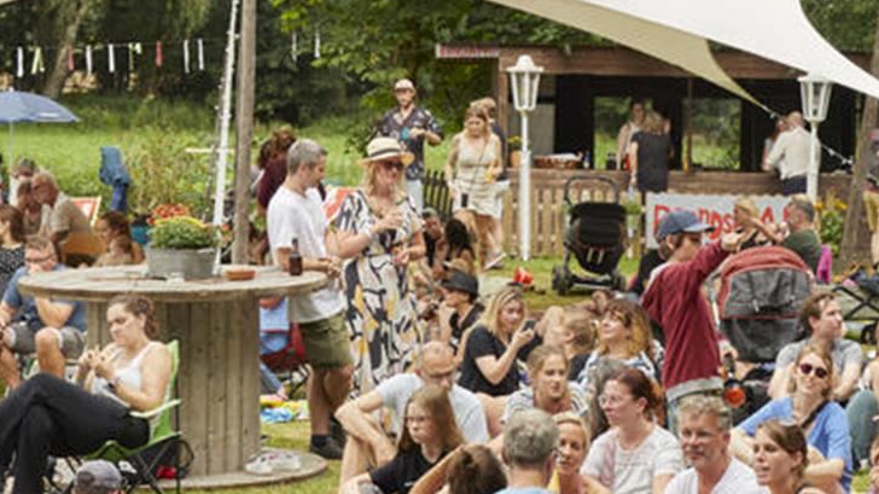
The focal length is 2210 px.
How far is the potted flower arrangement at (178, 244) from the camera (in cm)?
1007.8
